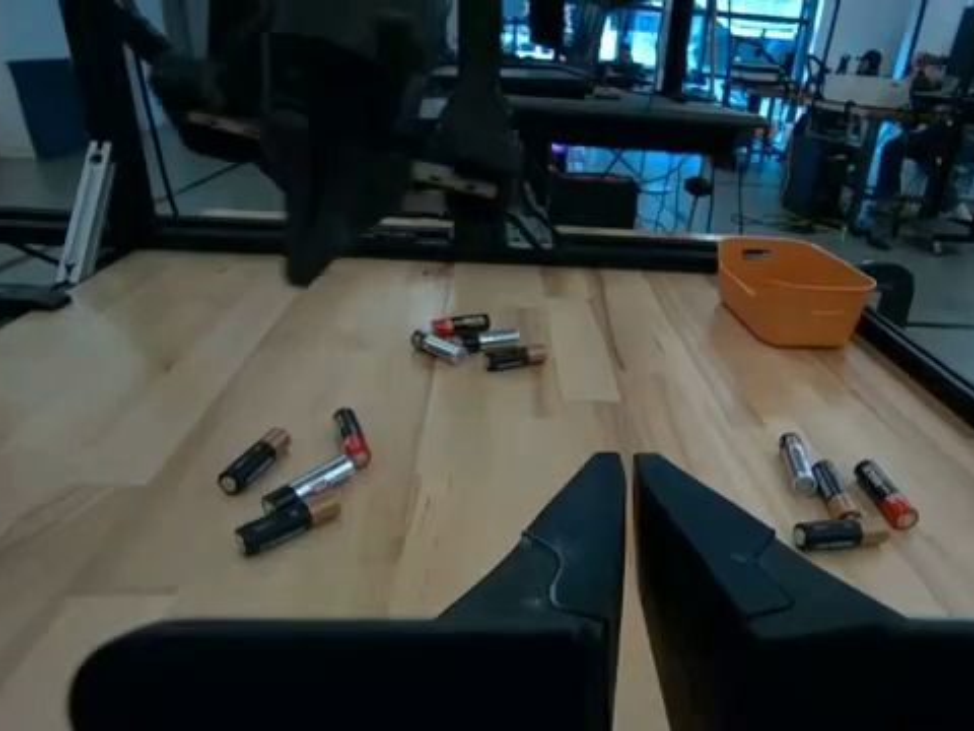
Align with the silver battery at (792, 453): left or right?
Right
How far must I push the gripper forward so the fingertips line up with the silver battery at (792, 453)?
10.3 in
